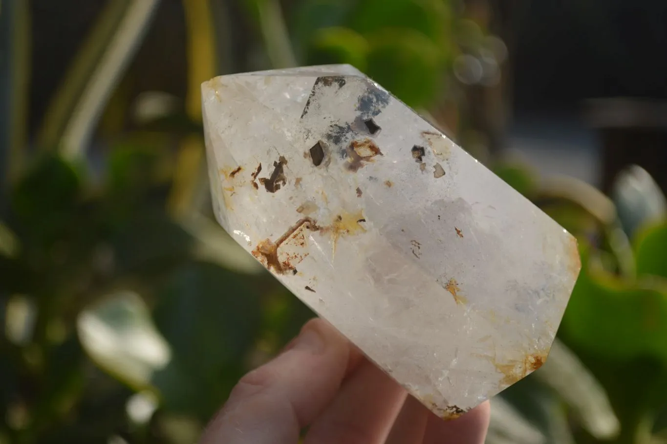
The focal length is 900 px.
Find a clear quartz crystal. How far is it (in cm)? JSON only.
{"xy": [389, 231], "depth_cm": 19.5}
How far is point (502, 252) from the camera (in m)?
0.201
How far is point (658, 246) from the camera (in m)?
0.283
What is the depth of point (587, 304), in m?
0.258
